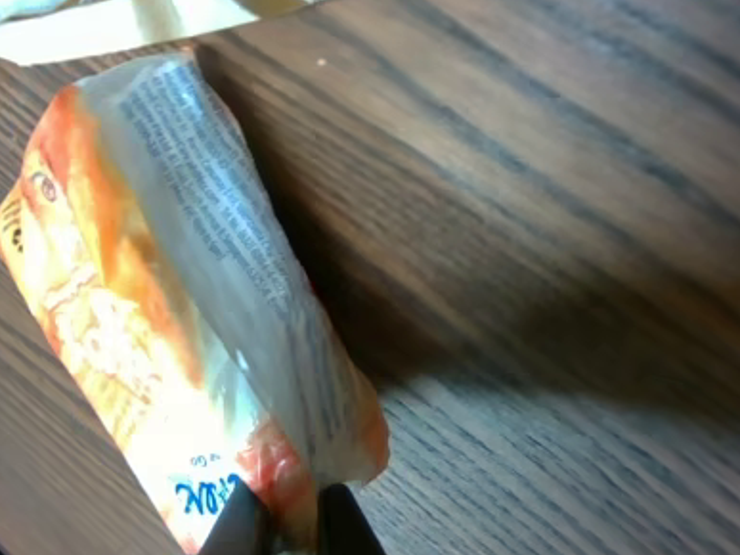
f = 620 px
The Euclidean distance from the gripper fingertips to the packet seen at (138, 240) is 4.8 cm.
